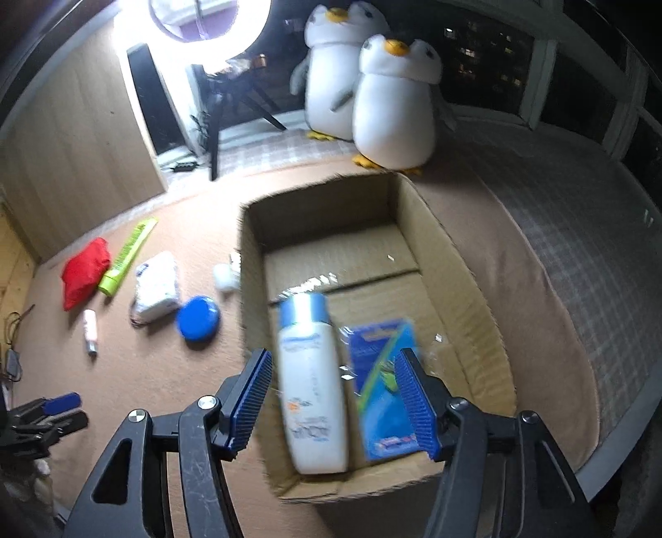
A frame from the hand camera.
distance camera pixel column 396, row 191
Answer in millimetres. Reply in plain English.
About 259 mm from the camera.

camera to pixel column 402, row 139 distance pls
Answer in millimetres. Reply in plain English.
Close to 289 mm.

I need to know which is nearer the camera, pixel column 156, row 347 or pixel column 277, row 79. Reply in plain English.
That would be pixel column 156, row 347.

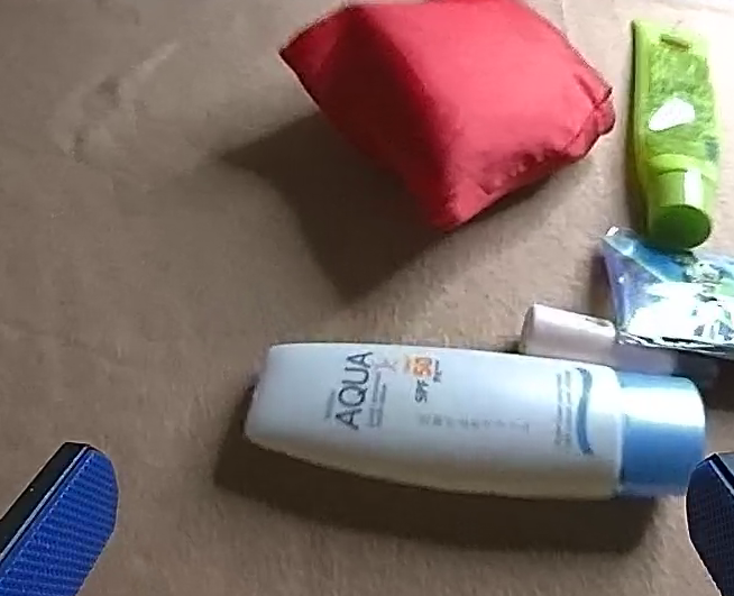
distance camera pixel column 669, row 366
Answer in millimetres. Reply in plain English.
About 226 mm from the camera.

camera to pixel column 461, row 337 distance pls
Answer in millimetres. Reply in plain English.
Close to 250 mm.

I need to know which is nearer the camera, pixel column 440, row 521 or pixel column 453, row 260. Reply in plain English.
That would be pixel column 440, row 521.

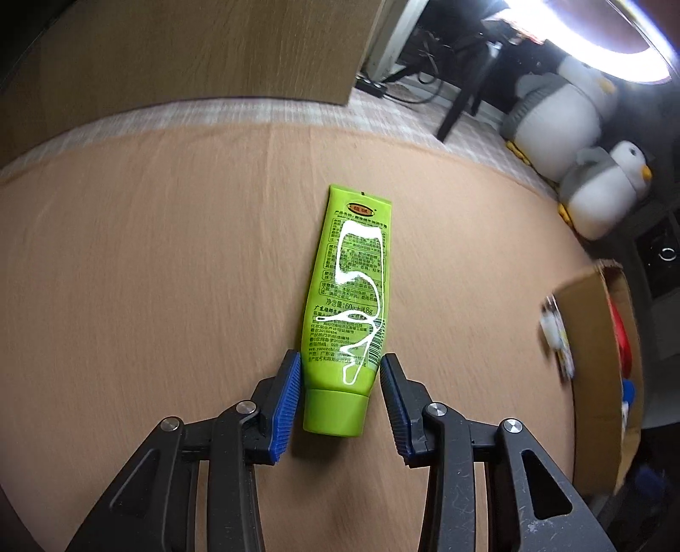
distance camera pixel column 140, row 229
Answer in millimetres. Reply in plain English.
About 123 mm from the camera.

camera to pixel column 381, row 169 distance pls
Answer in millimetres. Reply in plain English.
Close to 194 mm.

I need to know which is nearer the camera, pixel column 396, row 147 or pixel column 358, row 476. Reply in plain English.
That would be pixel column 358, row 476.

